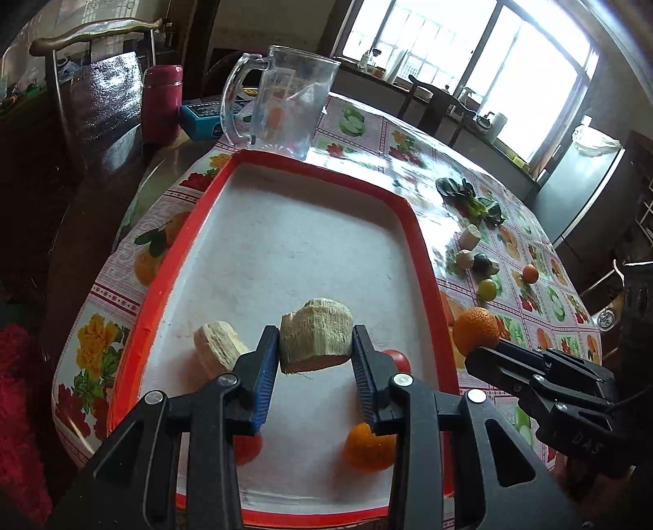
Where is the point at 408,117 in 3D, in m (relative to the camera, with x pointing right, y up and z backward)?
(0.583, 0.930, -1.279)

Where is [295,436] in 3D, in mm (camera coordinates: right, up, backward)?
(-11, -99, -124)

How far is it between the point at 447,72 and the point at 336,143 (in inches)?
63.93

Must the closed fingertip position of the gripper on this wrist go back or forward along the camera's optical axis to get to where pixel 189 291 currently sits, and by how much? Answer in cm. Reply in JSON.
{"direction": "forward", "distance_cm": 2.9}

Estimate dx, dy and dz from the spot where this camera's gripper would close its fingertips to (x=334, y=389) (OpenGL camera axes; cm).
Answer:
(1.4, -4.5, -2.0)

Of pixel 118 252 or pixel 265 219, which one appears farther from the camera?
pixel 265 219

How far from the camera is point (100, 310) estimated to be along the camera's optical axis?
128 millimetres

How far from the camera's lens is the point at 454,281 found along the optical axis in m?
0.264

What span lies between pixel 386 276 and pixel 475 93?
69.14 inches

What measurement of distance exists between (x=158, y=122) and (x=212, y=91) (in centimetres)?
152.8

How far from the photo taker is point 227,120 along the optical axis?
21.4 centimetres

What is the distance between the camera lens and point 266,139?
10.05 inches

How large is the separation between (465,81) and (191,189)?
1.840 meters

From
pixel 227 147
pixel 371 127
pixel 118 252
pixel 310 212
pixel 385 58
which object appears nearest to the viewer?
pixel 118 252

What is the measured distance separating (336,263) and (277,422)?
139 millimetres

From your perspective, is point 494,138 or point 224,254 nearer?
point 224,254

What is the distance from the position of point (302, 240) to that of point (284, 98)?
15.7 cm

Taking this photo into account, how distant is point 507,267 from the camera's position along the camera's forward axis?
34.6 cm

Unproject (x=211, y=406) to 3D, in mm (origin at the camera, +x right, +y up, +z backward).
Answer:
(-31, -43, -64)

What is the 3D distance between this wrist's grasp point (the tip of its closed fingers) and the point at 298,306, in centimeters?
5.3

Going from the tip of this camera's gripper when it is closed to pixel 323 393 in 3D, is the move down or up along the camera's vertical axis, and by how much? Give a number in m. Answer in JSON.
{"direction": "down", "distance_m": 0.045}

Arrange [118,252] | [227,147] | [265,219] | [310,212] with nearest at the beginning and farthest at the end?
1. [118,252]
2. [265,219]
3. [310,212]
4. [227,147]

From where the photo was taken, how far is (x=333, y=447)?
0.125 metres

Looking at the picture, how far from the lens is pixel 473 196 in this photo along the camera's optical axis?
0.433 m

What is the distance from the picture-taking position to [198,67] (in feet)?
3.709

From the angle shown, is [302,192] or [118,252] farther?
[302,192]

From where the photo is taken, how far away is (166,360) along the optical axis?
0.126 m
